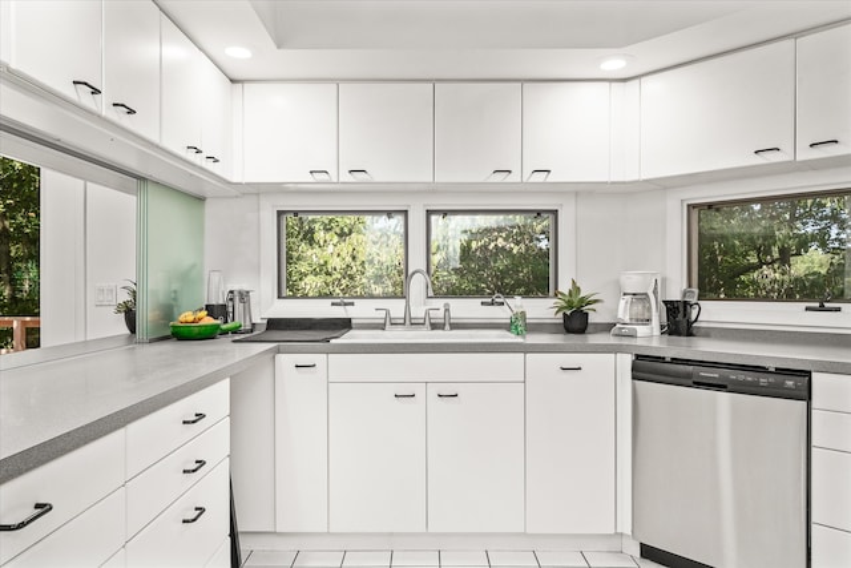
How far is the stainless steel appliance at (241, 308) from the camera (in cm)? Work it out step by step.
Endpoints: (240, 288), (242, 333)
True size ≈ 23.9 cm
Size in the image = √((242 − 240)² + (333 − 288)²) = 45 px
Focal length ≈ 540 px
Distance = focal length × true size ÷ size in the image = 540 × 23.9 ÷ 45 = 286.8 cm
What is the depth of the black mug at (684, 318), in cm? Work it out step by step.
Endpoints: (665, 311), (700, 311)
True size ≈ 17.6 cm
Size in the image = 700 − 665 = 35 px
Distance = focal length × true size ÷ size in the image = 540 × 17.6 ÷ 35 = 271.5 cm
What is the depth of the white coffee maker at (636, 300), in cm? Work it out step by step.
Endpoints: (636, 271), (636, 337)
True size ≈ 33.4 cm
Size in the image = 337 − 271 = 66 px
Distance = focal length × true size ÷ size in the image = 540 × 33.4 ÷ 66 = 273.3 cm
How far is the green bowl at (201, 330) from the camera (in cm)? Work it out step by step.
Endpoints: (170, 330), (239, 330)
True size ≈ 31.6 cm
Size in the image = 239 − 170 = 69 px
Distance = focal length × true size ÷ size in the image = 540 × 31.6 ÷ 69 = 247.3 cm
